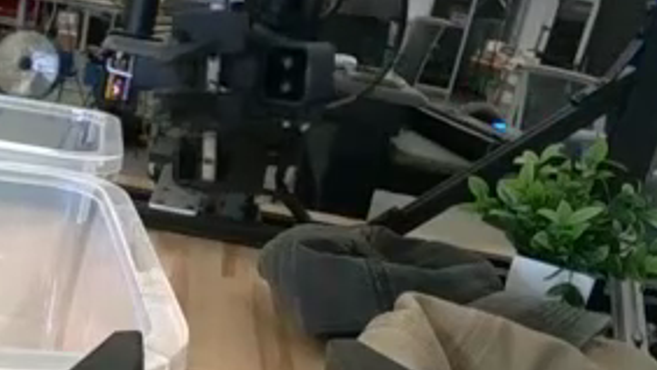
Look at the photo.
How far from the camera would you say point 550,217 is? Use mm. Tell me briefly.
656 millimetres or so.
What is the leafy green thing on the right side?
A potted plant
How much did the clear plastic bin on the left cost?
I can't tell the bin's price from the photo.
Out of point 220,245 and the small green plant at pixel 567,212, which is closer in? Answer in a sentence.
That's the small green plant at pixel 567,212.
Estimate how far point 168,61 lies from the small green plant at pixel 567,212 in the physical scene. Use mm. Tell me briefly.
Close to 342 millimetres.
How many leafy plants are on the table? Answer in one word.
One
